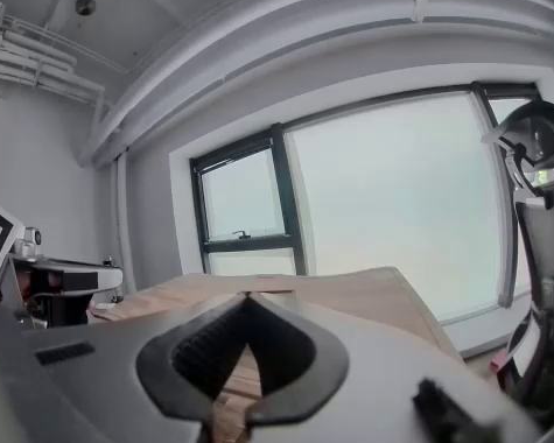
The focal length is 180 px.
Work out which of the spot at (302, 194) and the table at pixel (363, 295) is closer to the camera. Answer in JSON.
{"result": "table at pixel (363, 295)"}

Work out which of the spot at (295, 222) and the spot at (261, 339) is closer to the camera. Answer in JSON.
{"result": "spot at (261, 339)"}

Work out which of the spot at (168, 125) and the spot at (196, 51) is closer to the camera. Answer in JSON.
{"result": "spot at (196, 51)"}

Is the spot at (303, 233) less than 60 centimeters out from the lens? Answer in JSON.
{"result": false}

